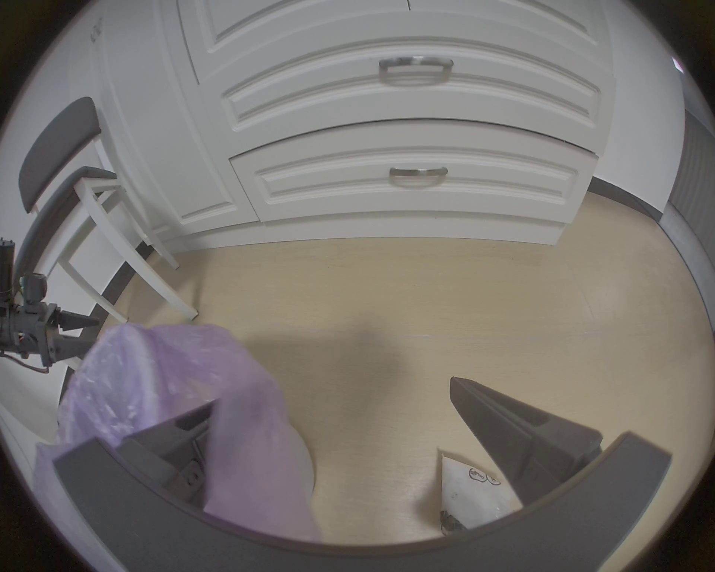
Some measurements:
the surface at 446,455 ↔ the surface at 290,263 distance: 19.4 in
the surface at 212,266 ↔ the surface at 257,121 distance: 18.1 in
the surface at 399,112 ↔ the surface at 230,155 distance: 14.1 in
